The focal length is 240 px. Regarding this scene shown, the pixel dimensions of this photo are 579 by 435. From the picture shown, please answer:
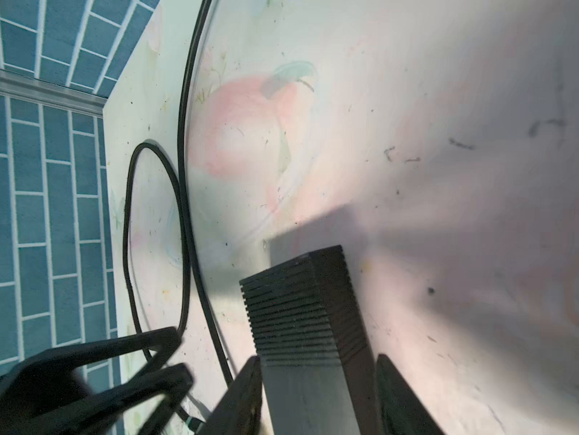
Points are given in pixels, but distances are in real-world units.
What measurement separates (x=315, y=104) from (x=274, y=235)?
0.086m

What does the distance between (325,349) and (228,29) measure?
9.42 inches

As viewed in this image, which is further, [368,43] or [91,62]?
[91,62]

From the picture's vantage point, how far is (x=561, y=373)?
0.236 ft

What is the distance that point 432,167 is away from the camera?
0.102 metres

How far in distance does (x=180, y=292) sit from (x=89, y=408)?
0.208 m

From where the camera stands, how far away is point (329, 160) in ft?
0.466

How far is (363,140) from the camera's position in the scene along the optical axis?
0.126 meters

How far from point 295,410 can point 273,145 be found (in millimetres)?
153

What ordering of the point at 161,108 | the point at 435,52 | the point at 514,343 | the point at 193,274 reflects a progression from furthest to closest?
the point at 161,108 → the point at 193,274 → the point at 435,52 → the point at 514,343

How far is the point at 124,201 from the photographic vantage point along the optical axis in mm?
465

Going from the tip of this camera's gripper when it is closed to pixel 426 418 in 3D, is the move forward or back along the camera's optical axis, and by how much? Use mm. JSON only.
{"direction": "back", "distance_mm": 33}

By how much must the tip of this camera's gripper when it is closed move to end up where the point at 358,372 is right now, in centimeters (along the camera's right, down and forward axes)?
(2.4, 1.5, 1.9)

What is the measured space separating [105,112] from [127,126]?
0.160 meters

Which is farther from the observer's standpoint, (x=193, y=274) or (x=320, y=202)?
(x=193, y=274)

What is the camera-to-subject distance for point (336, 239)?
13.9 centimetres

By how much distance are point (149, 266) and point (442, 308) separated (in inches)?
15.21

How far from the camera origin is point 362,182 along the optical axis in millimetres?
127

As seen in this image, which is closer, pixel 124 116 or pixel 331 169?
pixel 331 169

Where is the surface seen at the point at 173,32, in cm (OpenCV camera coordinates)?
(-12.7, -19.3, 29.7)

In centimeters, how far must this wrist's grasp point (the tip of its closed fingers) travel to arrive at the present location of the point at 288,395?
5.4

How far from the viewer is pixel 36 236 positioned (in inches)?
20.47

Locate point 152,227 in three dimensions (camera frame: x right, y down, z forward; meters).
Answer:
(-0.188, 0.014, 0.362)

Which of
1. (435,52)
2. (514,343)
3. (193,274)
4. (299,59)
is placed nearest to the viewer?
(514,343)

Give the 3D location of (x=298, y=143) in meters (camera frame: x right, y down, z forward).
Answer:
(0.007, -0.044, 0.160)

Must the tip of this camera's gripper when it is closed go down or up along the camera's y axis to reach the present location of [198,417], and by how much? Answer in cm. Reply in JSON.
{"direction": "down", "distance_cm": 15.2}

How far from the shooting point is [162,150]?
329 millimetres
